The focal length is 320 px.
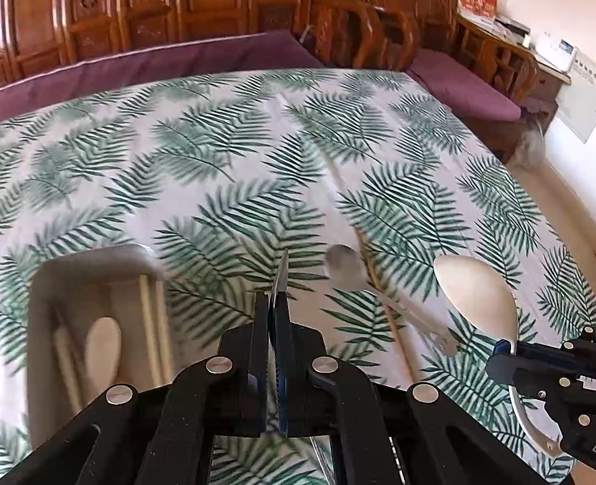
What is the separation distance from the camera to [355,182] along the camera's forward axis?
15.73 inches

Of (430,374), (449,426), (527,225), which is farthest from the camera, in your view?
(527,225)

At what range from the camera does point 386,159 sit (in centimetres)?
43.9

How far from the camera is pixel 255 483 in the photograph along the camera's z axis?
191 mm

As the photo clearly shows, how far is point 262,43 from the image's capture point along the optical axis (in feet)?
3.103

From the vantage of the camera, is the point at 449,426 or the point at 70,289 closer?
the point at 449,426

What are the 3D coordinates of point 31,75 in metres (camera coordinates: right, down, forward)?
(-1.012, -0.628, 0.780)

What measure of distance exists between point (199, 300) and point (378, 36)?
0.725 m

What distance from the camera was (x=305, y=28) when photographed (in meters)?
0.983

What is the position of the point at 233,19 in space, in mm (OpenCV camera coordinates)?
(-224, -825, 960)

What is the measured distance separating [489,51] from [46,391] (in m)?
1.652

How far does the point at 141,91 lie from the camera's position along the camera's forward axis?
48.6 cm

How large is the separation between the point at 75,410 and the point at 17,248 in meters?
0.212

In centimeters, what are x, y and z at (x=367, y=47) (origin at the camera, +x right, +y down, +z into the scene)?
(18.2, -47.8, 68.0)

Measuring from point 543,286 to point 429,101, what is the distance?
17.55 inches

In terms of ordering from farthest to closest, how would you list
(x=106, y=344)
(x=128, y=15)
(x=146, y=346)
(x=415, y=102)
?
(x=128, y=15) → (x=415, y=102) → (x=146, y=346) → (x=106, y=344)

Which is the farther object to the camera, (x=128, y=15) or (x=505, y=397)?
(x=128, y=15)

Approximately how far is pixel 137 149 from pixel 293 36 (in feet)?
3.016

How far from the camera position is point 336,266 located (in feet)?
1.034

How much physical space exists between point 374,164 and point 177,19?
990 mm

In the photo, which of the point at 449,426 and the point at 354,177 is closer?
the point at 449,426

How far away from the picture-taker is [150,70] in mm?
773

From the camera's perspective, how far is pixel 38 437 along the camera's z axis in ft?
0.453
